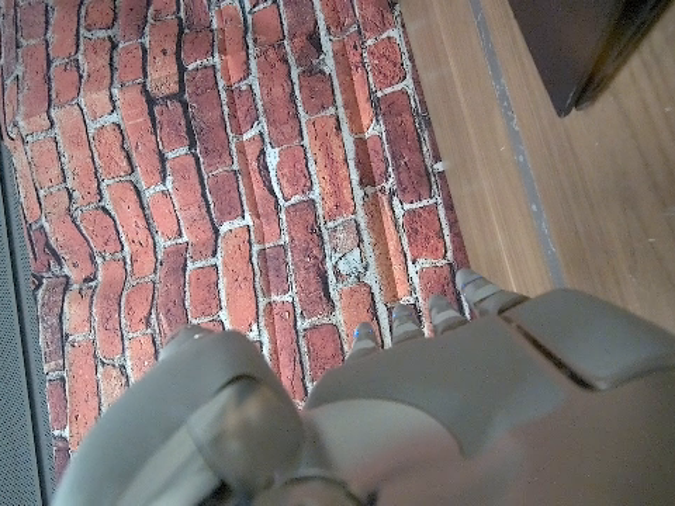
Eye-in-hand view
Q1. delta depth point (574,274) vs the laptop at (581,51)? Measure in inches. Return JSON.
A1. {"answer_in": 3.1}

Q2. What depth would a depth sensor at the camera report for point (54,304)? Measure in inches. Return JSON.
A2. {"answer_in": 27.0}

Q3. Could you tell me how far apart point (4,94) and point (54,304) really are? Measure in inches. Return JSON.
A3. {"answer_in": 16.4}

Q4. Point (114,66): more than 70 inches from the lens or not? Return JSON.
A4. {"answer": false}

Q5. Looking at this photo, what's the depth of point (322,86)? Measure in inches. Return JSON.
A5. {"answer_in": 23.1}

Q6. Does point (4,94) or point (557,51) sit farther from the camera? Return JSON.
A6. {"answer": "point (4,94)"}

